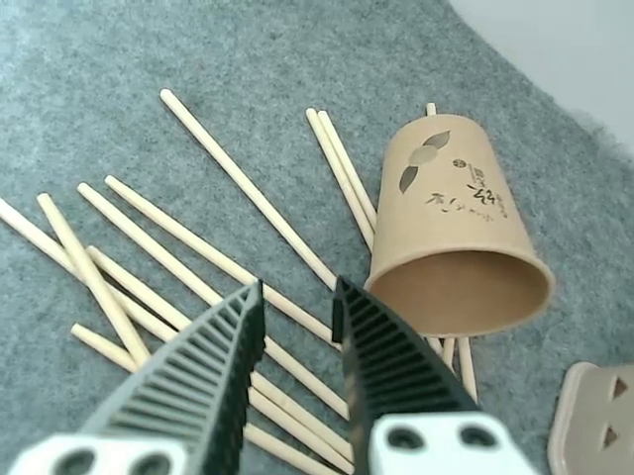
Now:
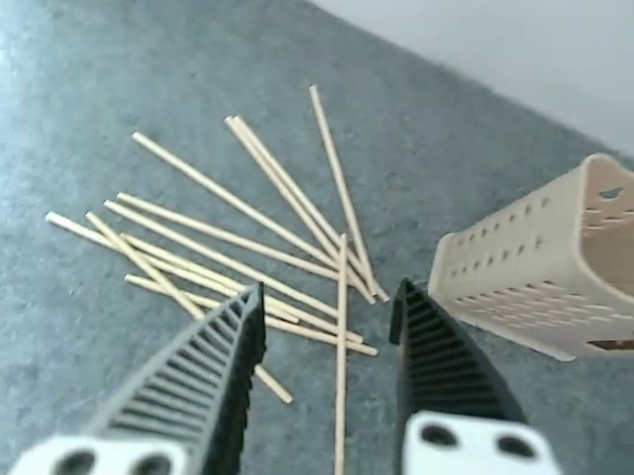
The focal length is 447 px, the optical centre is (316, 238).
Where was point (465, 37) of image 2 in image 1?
out of view
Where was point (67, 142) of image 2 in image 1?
[47, 71]
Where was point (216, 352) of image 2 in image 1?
on the gripper
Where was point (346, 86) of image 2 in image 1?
[471, 114]
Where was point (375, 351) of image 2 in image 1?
out of view
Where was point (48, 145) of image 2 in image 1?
[12, 66]
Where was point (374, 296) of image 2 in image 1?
hidden
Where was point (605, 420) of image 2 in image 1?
out of view
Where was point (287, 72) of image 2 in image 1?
[399, 72]
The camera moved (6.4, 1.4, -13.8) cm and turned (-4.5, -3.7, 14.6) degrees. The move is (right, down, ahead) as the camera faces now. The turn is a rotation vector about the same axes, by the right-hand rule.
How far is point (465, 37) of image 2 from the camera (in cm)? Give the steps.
In image 1: out of view, so can't triangulate
Estimated depth ≈ 40.7 cm
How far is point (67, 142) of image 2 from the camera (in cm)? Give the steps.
In image 1: (47, 71)
Lens distortion: small
With the camera's turn undone = (47, 71) rotated by (4.5, 3.7, -14.6) degrees = (42, 107)
Parallax in y = 107 − 142 = -35 px
Pixels from centre = 107 − 238 = -131 px
Depth = (focal length × move down − pixels from centre × move ahead) / parallax = (447 × 1.4 − (-131) × (-13.8)) / (-35) = (625.8 − 1807.8) / (-35) = -1182 / (-35) = 33.8 cm
